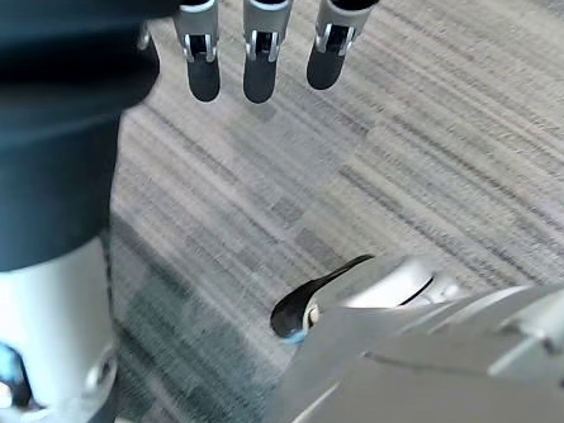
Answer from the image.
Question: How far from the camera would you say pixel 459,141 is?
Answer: 57.4 cm

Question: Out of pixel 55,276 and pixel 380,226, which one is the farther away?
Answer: pixel 380,226

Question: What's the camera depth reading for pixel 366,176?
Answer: 58.5 cm

